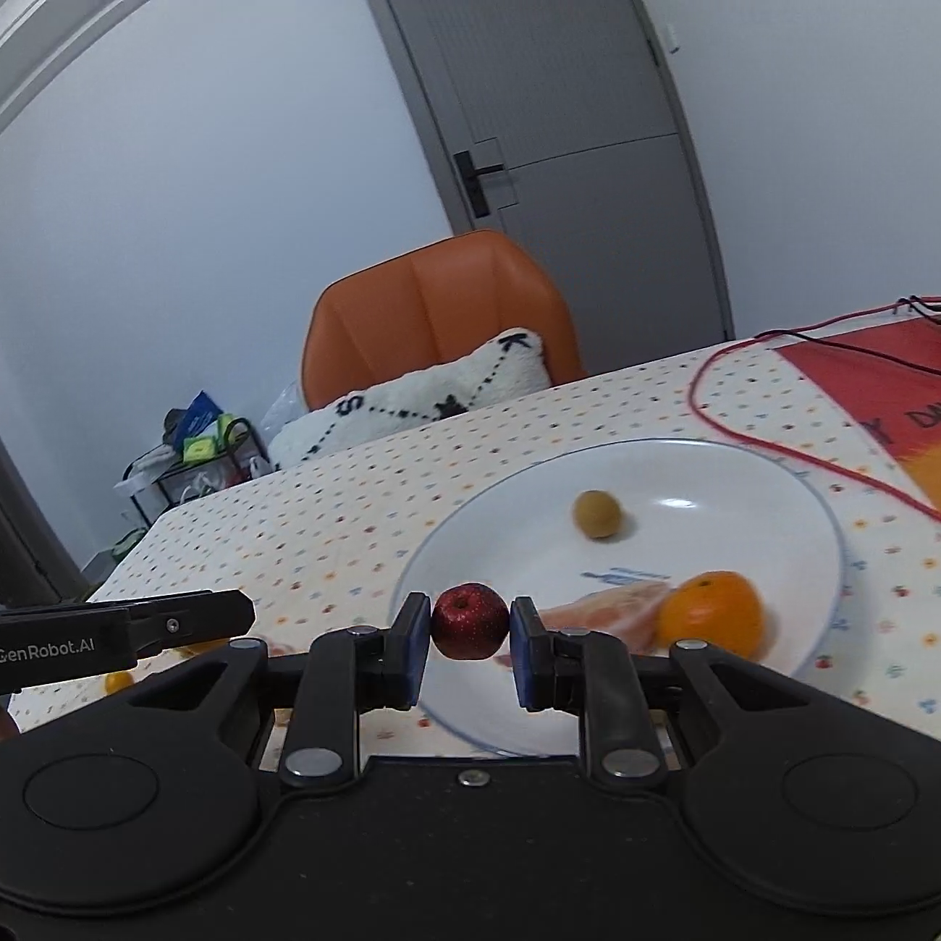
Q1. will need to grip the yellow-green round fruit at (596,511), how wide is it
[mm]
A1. 27 mm

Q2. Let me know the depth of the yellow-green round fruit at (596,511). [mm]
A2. 287 mm

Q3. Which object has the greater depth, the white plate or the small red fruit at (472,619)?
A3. The white plate

